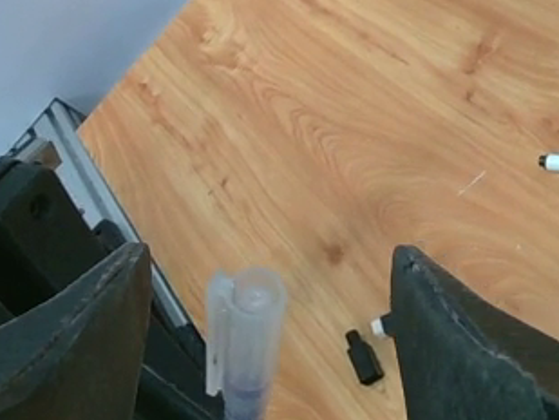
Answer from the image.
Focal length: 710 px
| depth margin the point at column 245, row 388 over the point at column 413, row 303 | 2.0 cm. |
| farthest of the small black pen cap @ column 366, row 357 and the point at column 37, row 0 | The point at column 37, row 0. |
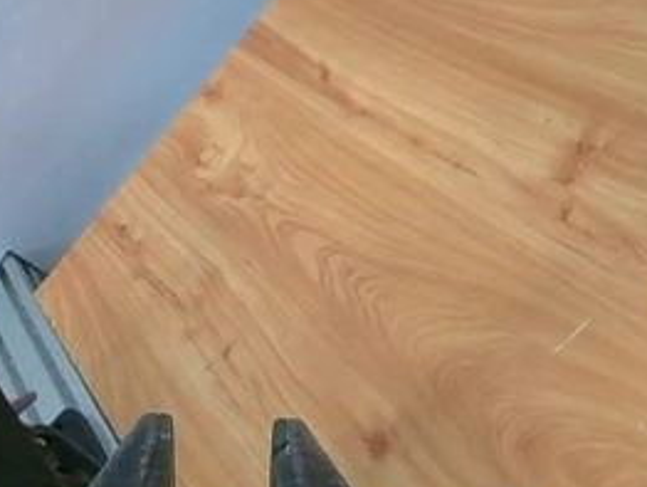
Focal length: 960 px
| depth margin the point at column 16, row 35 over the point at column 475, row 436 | 26.3 cm. |
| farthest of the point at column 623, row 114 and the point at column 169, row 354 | The point at column 169, row 354. |
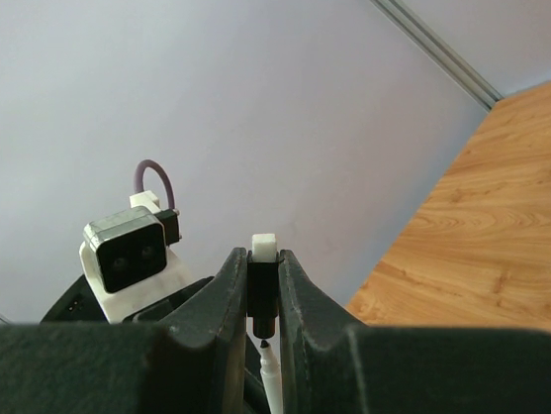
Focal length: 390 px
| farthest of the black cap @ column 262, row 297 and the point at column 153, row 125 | The point at column 153, row 125. |
